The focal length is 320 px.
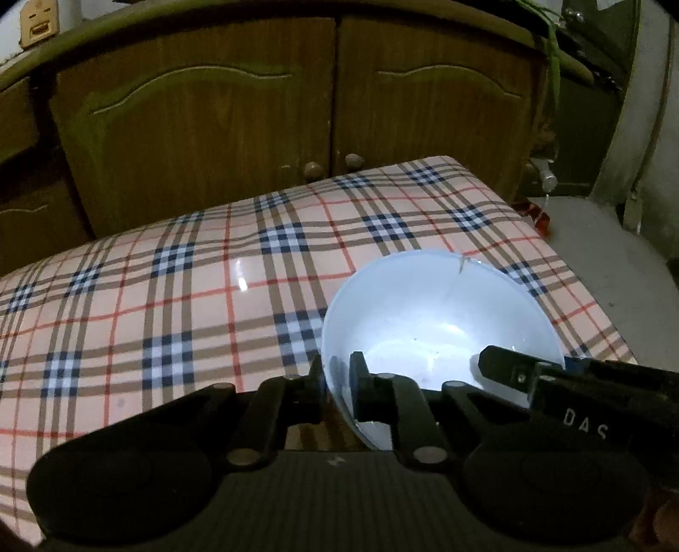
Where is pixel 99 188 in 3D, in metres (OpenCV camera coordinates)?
(-0.337, -0.142, 0.335)

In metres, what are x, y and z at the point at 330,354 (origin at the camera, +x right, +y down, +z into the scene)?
(-0.004, 0.031, 0.148)

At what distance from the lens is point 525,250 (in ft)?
0.932

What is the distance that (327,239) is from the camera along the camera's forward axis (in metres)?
0.282

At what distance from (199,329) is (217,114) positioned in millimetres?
276

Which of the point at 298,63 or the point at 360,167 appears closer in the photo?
the point at 298,63

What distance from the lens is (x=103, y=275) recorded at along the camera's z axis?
235mm

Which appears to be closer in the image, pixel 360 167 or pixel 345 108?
pixel 345 108

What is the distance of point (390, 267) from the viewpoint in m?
0.185

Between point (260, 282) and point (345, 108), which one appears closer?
point (260, 282)

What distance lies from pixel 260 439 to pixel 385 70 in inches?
16.73

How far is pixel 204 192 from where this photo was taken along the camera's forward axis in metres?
0.395

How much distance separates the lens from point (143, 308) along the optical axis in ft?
0.705

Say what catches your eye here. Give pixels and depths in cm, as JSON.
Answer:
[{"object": "pale blue round bowl", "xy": [441, 327], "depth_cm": 19.4}]

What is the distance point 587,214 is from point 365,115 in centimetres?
165.9

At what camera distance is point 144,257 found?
0.826 ft

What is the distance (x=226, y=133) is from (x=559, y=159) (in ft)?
5.141

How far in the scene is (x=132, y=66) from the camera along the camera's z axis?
0.798 ft
